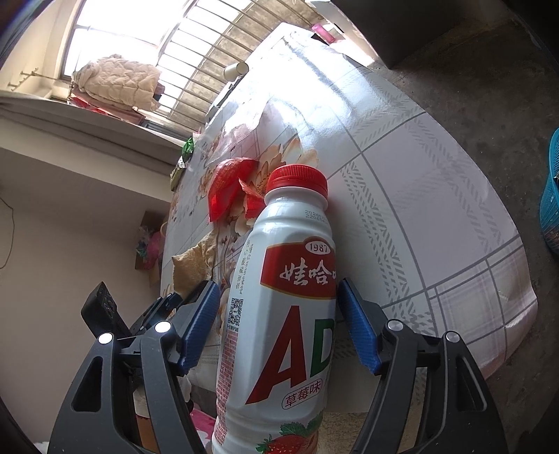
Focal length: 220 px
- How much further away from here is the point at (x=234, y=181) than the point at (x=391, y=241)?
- about 13.7 cm
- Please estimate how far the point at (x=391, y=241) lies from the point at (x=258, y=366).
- about 9.0 cm
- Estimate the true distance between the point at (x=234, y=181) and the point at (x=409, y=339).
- about 22.7 cm
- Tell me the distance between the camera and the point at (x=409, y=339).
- about 6.3 cm
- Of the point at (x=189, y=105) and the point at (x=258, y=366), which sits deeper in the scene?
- the point at (x=189, y=105)
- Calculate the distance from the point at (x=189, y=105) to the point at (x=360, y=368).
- about 262.0 cm
